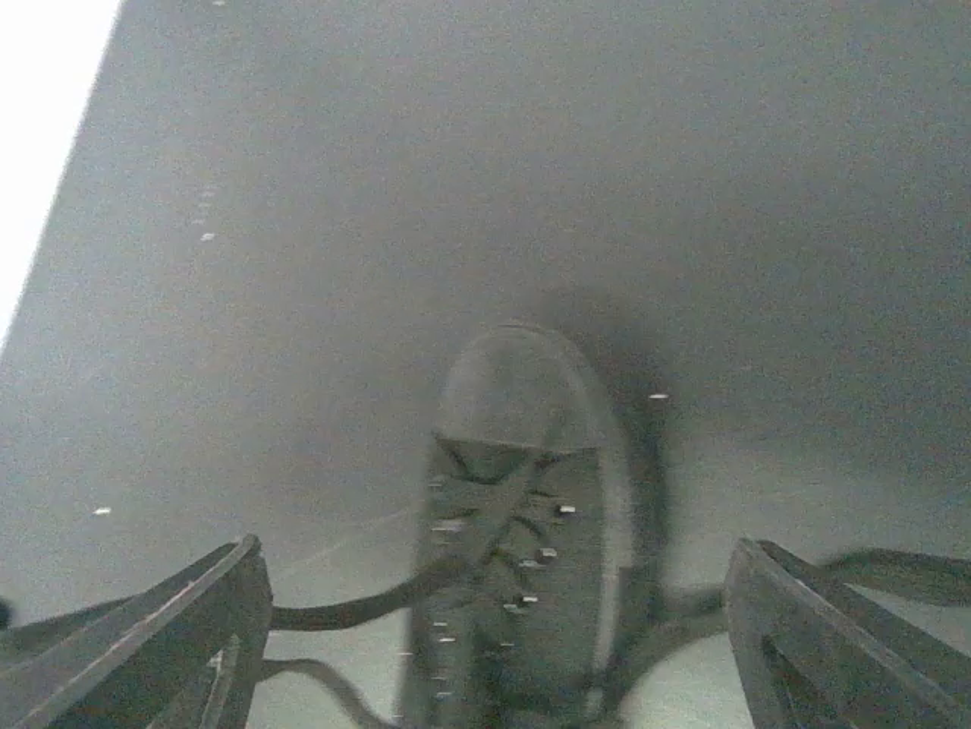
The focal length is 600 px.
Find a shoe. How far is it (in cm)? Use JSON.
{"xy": [510, 644], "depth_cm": 19.4}
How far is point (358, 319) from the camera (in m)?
0.323
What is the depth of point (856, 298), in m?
0.206
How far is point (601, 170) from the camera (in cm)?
26.9
